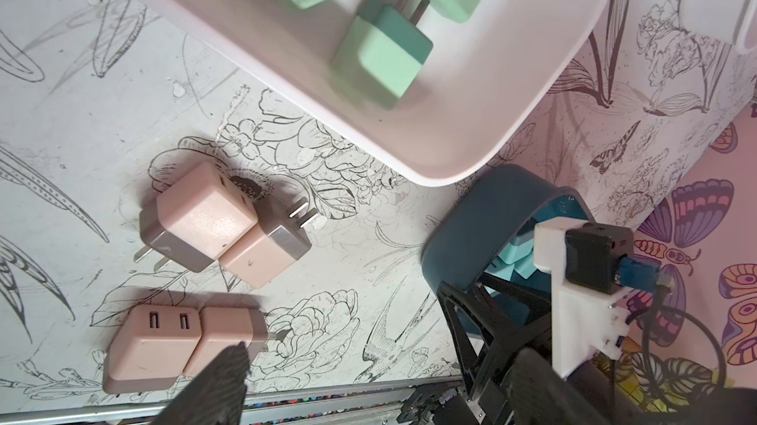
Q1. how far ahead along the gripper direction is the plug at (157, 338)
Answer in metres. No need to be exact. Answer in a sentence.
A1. To be level with the plug at (157, 338), the gripper must still advance 0.08 metres.

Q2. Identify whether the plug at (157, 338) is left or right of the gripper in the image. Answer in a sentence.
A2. To grasp the plug at (157, 338), the jaws have to slide left.

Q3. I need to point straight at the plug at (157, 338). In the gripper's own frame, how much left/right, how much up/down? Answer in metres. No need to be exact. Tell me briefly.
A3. You'd move 0.13 metres to the left and 0.09 metres down.

